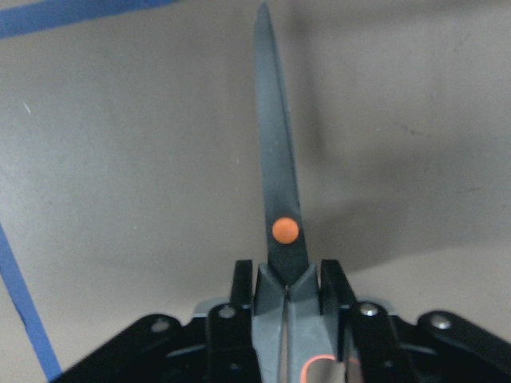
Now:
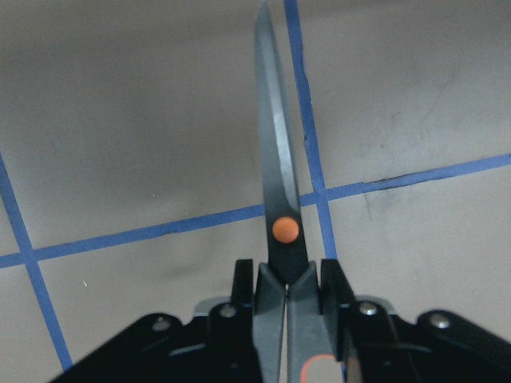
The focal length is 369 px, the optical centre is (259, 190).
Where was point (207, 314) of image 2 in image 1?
on the gripper
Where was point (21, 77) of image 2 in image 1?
out of view
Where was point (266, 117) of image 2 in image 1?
moved
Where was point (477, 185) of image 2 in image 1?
out of view
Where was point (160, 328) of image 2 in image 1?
on the gripper
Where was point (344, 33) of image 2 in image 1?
out of view
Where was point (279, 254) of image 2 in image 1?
moved
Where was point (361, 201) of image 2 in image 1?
out of view
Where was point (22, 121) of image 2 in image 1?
out of view
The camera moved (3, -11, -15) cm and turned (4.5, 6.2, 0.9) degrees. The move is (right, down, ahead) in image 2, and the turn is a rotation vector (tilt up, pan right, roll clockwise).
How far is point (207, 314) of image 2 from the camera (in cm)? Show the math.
In image 1: it moves with the camera, so can't triangulate
Estimated depth ≈ 10.9 cm
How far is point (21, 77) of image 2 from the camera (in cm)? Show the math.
In image 1: out of view, so can't triangulate
Estimated depth ≈ 27.2 cm
